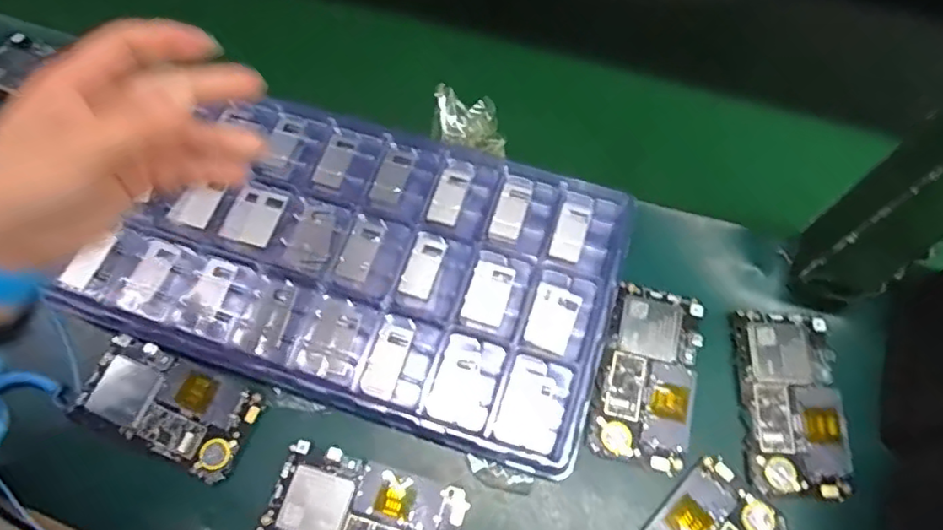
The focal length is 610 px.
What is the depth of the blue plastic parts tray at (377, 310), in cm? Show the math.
Edge pixels: (55, 280), (577, 455)
Real span ≈ 40.1 cm
Span in the image = √((577 - 55)² + (455 - 280)²) = 551 px
Distance = focal length × real span / span in the image = 610 × 40.1 / 551 = 44.4 cm
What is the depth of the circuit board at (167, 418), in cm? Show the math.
Edge pixels: (96, 365), (246, 439)
Real span ≈ 11.7 cm
Span in the image = √((246 - 96)² + (439 - 365)²) = 167 px
Distance = focal length × real span / span in the image = 610 × 11.7 / 167 = 42.7 cm
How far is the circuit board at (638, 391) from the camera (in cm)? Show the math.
Edge pixels: (665, 292), (632, 461)
Real span ≈ 12.2 cm
Span in the image = √((665 - 632)² + (461 - 292)²) = 172 px
Distance = focal length × real span / span in the image = 610 × 12.2 / 172 = 43.3 cm
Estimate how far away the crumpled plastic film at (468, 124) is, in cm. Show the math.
Edge pixels: (432, 122), (506, 142)
Real span ≈ 6.3 cm
Span in the image = √((506 - 432)² + (142 - 122)²) = 77 px
Distance = focal length × real span / span in the image = 610 × 6.3 / 77 = 49.9 cm
